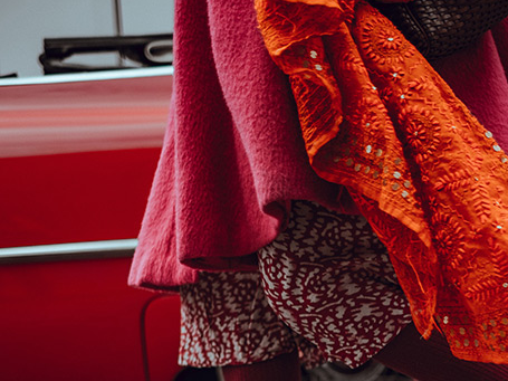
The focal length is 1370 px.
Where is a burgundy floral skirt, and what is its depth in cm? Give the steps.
Location: (297, 297)
Edges: (181, 333), (393, 270)
Size in pixels = sqrt((393 - 181)^2 + (333 - 270)^2) = 221 px
Actual size: about 31.6 cm
Depth = focal length * actual size / size in pixels = 1370 * 31.6 / 221 = 195.9 cm
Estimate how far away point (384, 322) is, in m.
1.967
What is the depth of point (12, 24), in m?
2.864
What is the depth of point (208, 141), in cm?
187.7
